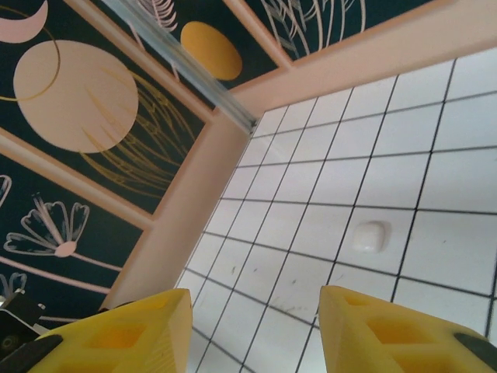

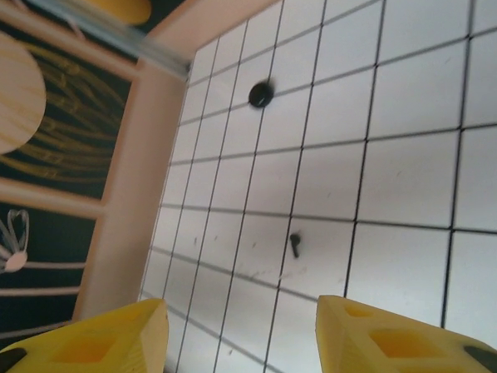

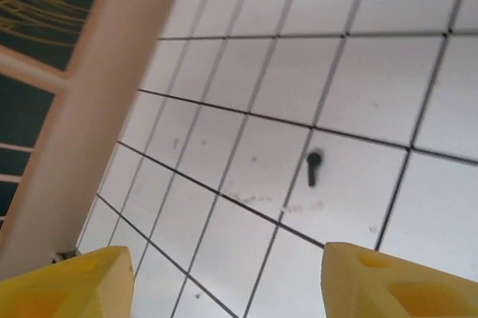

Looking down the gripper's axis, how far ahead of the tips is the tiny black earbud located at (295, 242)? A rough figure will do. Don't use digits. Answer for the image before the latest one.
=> two hundred ninety-three millimetres
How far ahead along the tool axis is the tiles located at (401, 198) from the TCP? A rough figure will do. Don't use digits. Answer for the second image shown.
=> two hundred forty-two millimetres
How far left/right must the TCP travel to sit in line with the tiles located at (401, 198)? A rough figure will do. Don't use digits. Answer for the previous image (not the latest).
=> right: one hundred seventy-five millimetres
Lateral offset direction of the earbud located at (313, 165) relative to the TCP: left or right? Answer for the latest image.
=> right
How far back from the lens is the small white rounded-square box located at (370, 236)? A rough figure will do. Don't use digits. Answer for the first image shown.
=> four hundred fifty-one millimetres
